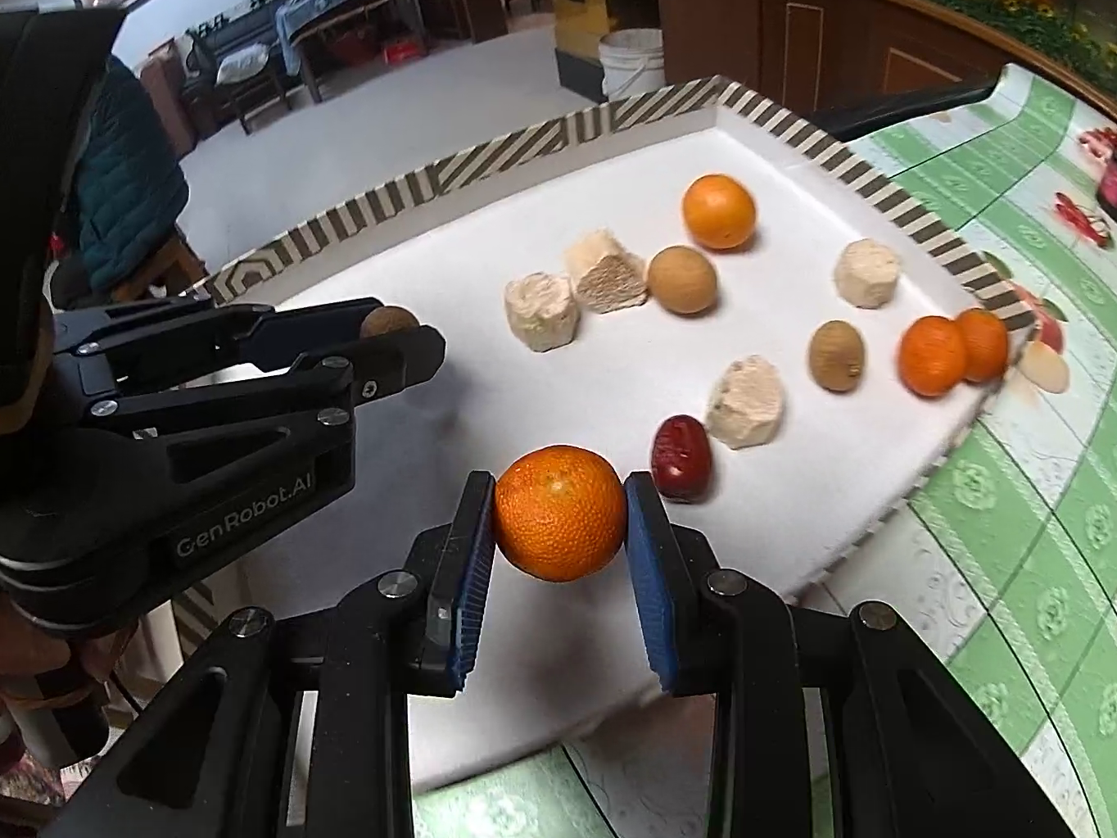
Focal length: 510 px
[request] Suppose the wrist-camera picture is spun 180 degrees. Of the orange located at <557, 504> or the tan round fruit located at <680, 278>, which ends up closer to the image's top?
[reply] The orange.
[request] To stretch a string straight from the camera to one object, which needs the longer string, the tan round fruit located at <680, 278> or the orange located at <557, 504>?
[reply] The tan round fruit.
